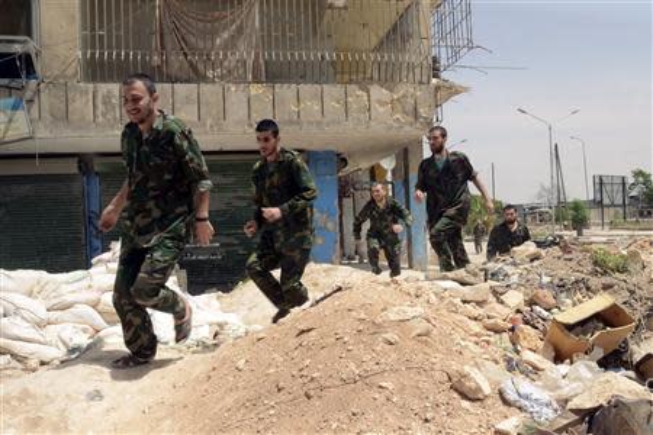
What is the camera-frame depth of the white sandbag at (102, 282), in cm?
664.8
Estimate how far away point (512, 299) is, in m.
5.297
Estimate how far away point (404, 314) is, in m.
3.881
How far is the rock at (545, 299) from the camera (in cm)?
555.5
